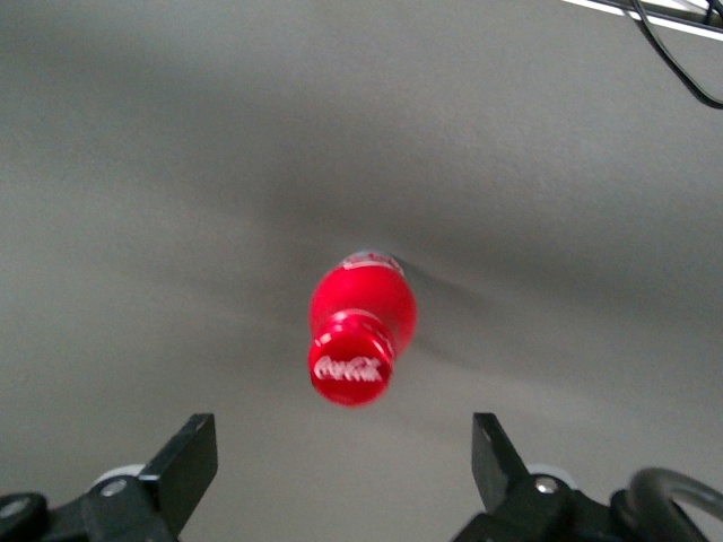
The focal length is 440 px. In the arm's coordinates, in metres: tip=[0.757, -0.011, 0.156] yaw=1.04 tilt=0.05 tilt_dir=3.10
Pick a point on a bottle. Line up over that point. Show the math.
Bottle: at (362, 328)
Where the gripper would land: (360, 324)
Offset right in the picture ≈ 0.009 m
Offset up in the picture ≈ 0.036 m
Picture right, in the arm's axes = (cos(yaw), sin(yaw)) = (cos(1.04), sin(1.04)) = (0.506, 0.862)
Picture up, in the arm's axes = (-sin(yaw), cos(yaw)) = (-0.862, 0.506)
Move = offset right × picture right + offset up × picture up = 0.009 × (0.506, 0.862) + 0.036 × (-0.862, 0.506) = (-0.026, 0.026) m
New position = tip + move = (0.757, -0.011) + (-0.026, 0.026) = (0.731, 0.015) m
Distance to move = √((-0.026)² + 0.026²) = 0.037 m
Lined up already (within 0.02 m)? 0.037 ≥ 0.02, so no
